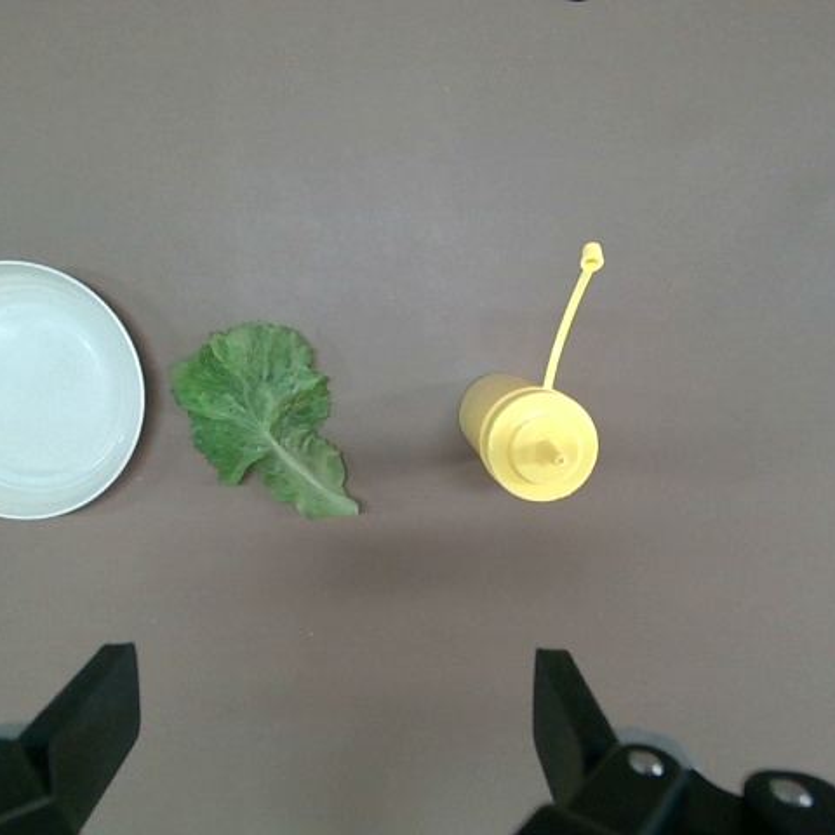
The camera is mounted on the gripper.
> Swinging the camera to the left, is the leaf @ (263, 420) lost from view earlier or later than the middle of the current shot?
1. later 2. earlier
1.
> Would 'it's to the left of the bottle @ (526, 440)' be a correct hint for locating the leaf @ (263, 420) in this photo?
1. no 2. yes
2.
